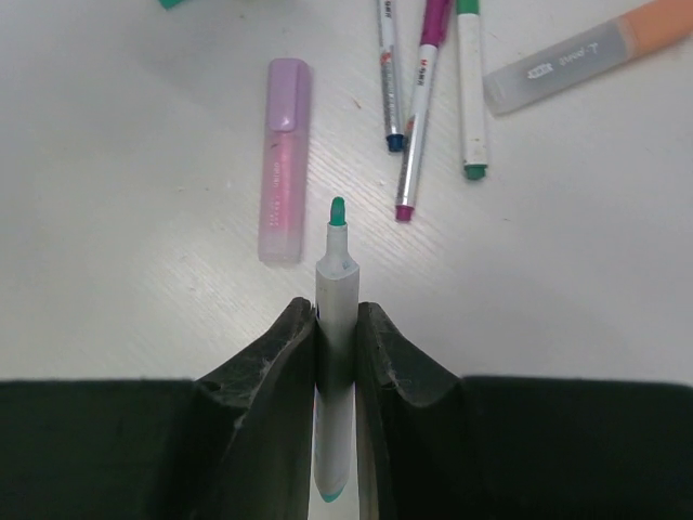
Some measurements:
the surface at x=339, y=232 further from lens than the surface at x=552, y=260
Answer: Nope.
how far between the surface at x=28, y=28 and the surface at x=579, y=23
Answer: It's about 13.3 in.
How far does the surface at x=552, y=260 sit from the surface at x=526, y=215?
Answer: It's about 1.1 in.
